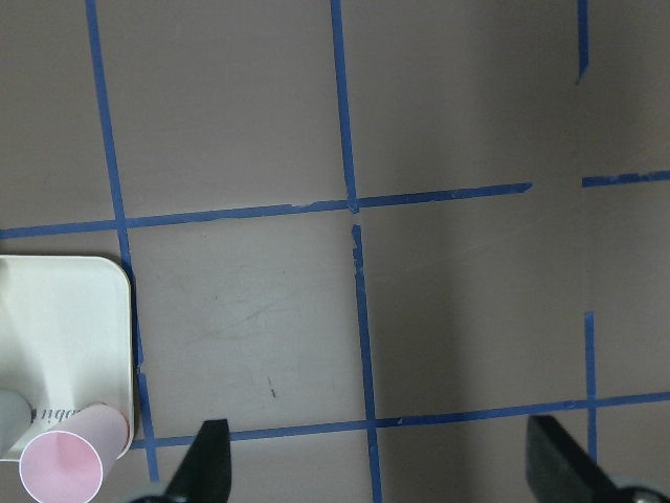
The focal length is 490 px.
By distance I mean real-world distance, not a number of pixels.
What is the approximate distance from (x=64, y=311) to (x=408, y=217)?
14.67 inches

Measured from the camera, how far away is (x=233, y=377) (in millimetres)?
521

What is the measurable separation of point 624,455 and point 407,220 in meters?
0.36

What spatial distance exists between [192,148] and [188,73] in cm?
7.3

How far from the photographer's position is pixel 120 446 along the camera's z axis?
1.633ft

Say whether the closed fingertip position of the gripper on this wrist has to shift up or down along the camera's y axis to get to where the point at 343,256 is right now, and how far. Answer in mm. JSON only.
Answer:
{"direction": "up", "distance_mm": 55}

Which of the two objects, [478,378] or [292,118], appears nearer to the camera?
[292,118]

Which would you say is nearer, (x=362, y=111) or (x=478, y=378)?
(x=362, y=111)

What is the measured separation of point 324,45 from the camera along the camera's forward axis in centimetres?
48.2

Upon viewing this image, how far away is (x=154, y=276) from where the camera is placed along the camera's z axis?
0.51 meters

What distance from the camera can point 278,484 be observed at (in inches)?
21.13

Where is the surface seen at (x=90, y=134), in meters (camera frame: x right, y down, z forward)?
(-0.250, -0.120, 0.489)

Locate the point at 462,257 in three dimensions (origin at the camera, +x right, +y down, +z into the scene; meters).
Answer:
(0.130, 0.004, 0.509)

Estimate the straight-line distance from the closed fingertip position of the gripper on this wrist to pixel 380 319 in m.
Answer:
0.36

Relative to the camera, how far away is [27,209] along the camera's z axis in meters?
0.50

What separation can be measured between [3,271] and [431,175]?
0.45m

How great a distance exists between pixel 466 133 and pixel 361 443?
0.35 metres

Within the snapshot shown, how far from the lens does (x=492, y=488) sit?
0.54 m

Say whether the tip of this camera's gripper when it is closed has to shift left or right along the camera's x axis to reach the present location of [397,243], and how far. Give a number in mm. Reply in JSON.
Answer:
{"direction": "right", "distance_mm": 49}

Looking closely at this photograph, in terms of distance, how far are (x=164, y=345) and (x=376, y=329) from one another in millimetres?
225

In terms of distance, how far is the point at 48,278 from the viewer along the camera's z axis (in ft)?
1.65

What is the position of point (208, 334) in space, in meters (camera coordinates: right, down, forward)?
(-0.137, 0.086, 0.516)

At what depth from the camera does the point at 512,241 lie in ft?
1.67

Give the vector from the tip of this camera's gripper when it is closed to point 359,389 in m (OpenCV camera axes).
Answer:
(0.011, 0.089, 0.364)
